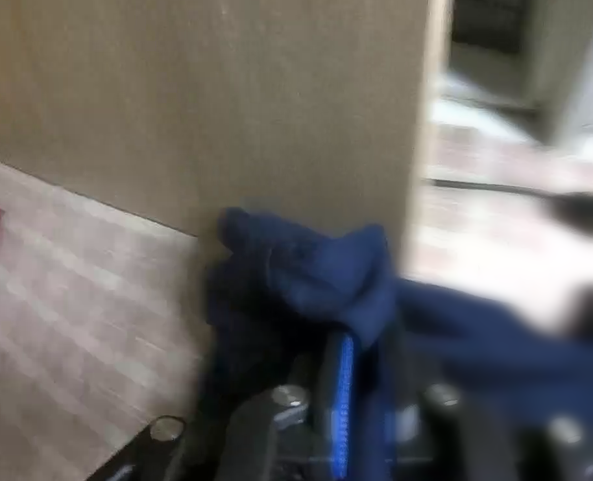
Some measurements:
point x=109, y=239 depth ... 23.4 centimetres
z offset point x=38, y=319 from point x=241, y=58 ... 9.9 centimetres
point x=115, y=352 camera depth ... 20.1 centimetres
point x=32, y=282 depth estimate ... 23.2 centimetres
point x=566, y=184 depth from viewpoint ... 18.7 centimetres
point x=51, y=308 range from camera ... 22.0 centimetres
